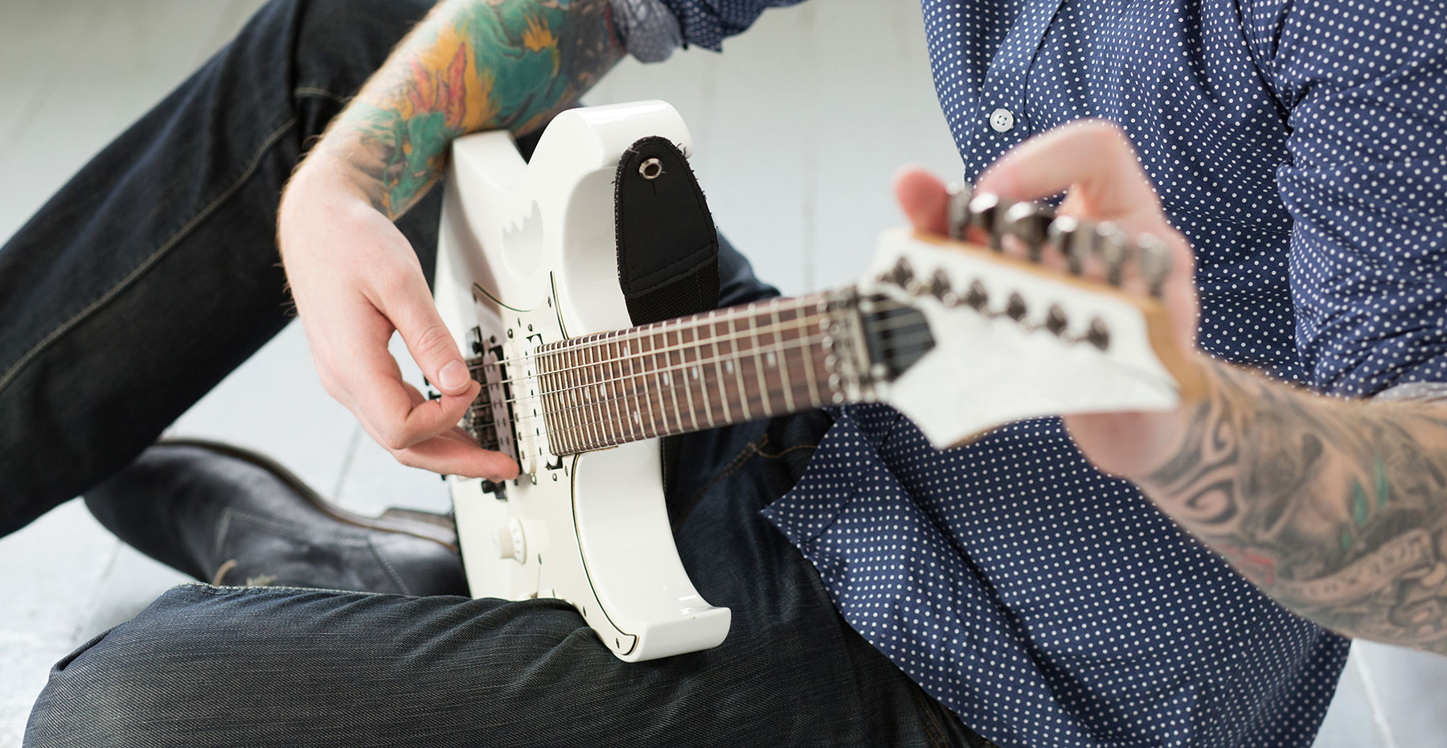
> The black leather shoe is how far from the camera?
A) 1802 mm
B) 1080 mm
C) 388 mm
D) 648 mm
B
